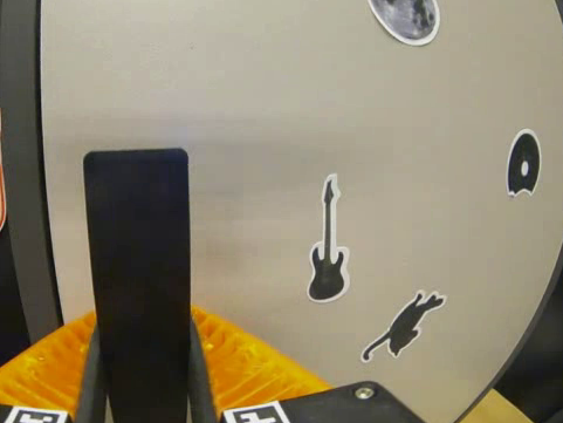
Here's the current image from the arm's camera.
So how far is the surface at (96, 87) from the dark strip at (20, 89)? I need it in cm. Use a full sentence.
The distance from the surface at (96, 87) to the dark strip at (20, 89) is 3.5 centimetres.

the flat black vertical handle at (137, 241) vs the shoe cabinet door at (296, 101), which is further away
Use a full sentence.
Ranking the flat black vertical handle at (137, 241) and the shoe cabinet door at (296, 101) by depth, the farther comes out as the shoe cabinet door.

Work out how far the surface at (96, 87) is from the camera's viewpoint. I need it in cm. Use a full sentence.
The estimated depth of the surface at (96, 87) from the camera is 13.8 centimetres.

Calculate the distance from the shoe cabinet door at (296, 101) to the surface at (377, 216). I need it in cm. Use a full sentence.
The actual distance between the shoe cabinet door at (296, 101) and the surface at (377, 216) is close to 7.7 centimetres.

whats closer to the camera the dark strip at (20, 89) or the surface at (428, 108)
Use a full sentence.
Comparing the dark strip at (20, 89) and the surface at (428, 108), the smaller distance from the camera belongs to the dark strip at (20, 89).

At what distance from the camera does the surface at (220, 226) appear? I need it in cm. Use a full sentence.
The surface at (220, 226) sits 16.8 centimetres from the camera.

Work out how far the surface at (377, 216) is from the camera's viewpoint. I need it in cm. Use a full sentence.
As far as I can tell, the surface at (377, 216) is 19.3 centimetres from the camera.

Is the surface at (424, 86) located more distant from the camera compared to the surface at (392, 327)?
no

